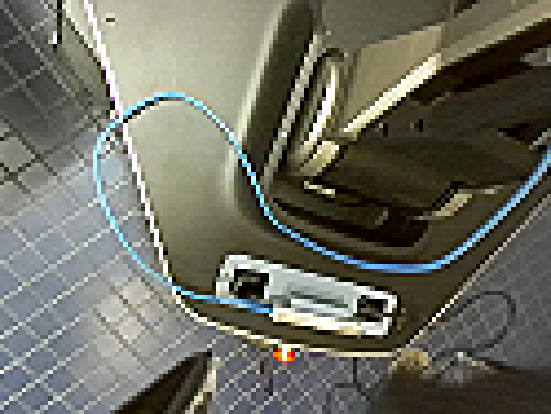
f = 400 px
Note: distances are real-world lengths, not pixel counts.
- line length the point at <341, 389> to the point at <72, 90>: 85.9 cm
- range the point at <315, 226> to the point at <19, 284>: 56.6 cm
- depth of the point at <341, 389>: 94.9 cm
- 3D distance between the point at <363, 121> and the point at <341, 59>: 8.3 cm
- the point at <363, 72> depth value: 31.9 cm
